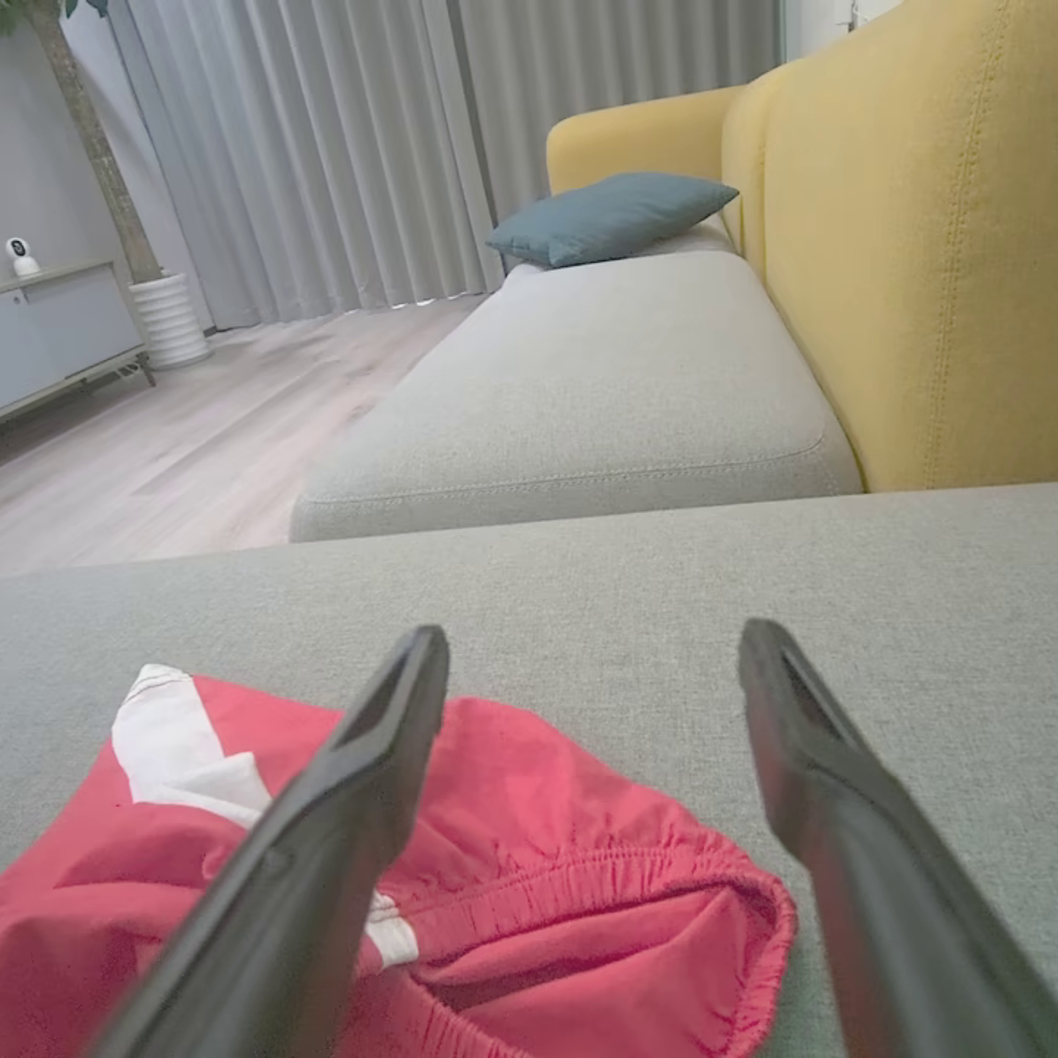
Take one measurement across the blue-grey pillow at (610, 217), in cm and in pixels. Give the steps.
Real size ≈ 51.6 cm
Opposite edges: (507, 253), (716, 182)
Apparent size = √((716 - 507)² + (253 - 182)²) = 221 px
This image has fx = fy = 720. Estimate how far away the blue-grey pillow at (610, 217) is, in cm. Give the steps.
Depth = focal length · real size / apparent size = 720 · 51.6 / 221 = 168.1 cm
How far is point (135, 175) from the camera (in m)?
3.381
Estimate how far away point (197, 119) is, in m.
3.458
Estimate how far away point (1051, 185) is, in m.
0.447
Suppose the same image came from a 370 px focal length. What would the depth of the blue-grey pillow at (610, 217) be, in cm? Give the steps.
Depth = focal length · real size / apparent size = 370 · 51.6 / 221 = 86.4 cm
